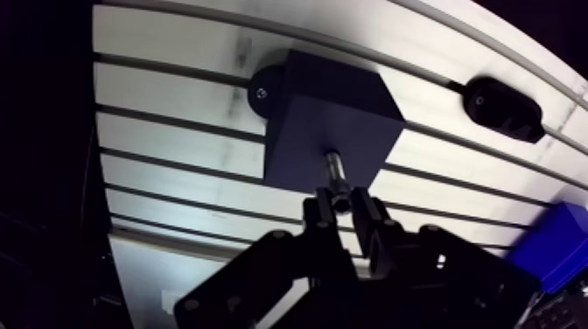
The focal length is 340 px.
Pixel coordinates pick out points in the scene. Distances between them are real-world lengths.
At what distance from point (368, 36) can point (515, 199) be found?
30.5 cm

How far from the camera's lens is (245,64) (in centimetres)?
24.4

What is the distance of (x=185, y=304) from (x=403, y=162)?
0.269 metres

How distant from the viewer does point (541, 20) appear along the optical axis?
0.675 ft

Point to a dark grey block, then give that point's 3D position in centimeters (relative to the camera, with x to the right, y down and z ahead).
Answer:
[328,118], at (2.8, -2.9, 19.6)

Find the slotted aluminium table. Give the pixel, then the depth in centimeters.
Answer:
(175, 114), 27.3 centimeters

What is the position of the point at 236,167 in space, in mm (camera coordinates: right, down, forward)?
(-42, 0, 313)

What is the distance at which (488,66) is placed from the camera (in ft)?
0.787

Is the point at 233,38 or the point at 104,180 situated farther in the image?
the point at 104,180

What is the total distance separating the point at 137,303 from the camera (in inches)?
19.38

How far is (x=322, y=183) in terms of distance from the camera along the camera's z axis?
229mm

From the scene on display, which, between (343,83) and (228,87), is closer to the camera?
(343,83)

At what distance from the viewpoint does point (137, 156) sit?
1.012ft

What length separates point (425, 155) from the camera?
0.305 metres

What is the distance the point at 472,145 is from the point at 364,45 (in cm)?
16.7

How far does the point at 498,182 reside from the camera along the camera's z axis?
0.332 m

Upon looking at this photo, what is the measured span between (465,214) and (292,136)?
0.979 feet

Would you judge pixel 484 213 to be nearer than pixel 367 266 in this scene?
Yes

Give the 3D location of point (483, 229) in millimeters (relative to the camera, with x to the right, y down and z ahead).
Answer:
(277, 85, 394)

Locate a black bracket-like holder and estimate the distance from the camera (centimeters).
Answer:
[503,109], 24.0 centimeters
